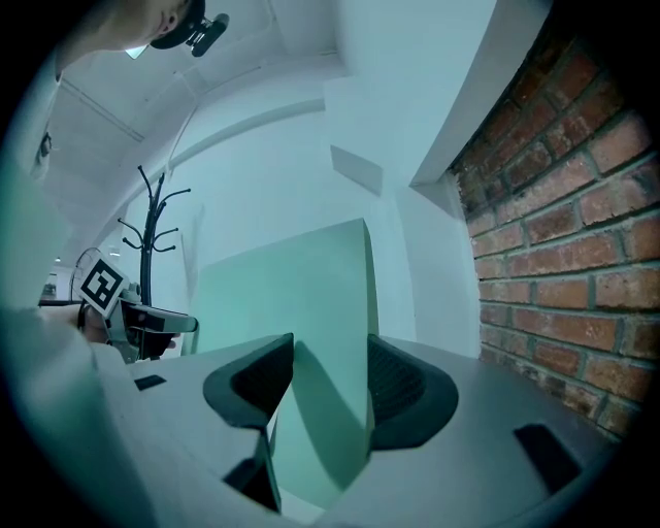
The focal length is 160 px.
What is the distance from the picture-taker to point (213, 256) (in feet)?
2.138

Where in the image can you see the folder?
(300, 330)

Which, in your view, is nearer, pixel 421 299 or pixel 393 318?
pixel 421 299

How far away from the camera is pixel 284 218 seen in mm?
628

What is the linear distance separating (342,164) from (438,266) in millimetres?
494

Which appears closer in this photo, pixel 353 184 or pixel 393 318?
pixel 393 318

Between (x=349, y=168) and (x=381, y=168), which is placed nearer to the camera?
(x=381, y=168)

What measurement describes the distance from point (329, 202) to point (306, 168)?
215 mm

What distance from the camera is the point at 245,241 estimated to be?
63.7cm

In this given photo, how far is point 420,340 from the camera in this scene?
35.6 cm

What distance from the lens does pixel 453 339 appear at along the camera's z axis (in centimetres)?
33.8

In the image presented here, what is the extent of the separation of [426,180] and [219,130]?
1.242 meters

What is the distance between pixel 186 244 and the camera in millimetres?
692

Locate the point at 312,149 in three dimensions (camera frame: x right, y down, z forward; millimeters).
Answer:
(-71, -538, 666)

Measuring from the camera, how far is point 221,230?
667mm

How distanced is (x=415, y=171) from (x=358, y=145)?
22.4cm

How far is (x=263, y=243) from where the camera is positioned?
624 millimetres

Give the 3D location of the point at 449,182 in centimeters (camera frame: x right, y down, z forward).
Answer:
(37.5, -23.9, 38.0)
